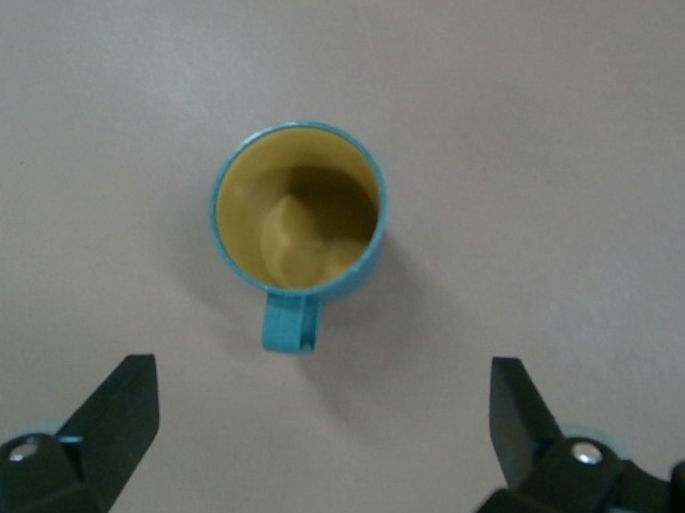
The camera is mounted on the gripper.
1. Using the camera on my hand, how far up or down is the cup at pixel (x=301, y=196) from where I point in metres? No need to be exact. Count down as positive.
-0.03
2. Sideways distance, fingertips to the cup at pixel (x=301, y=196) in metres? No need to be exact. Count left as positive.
+0.03
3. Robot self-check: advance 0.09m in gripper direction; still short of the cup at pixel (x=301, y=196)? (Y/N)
Y
